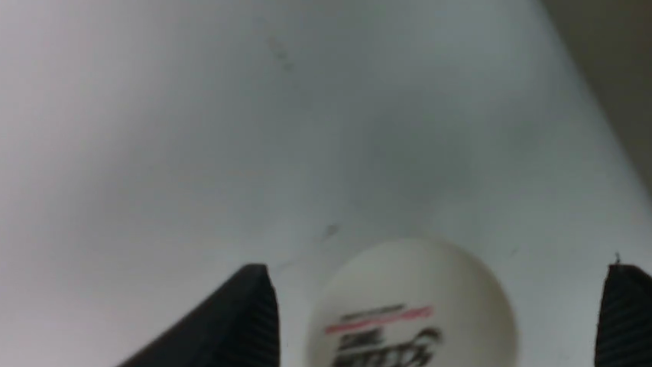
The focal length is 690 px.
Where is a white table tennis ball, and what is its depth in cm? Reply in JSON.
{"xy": [413, 332], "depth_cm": 11.2}
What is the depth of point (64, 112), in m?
0.140
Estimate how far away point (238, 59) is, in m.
0.150
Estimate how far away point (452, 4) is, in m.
0.164
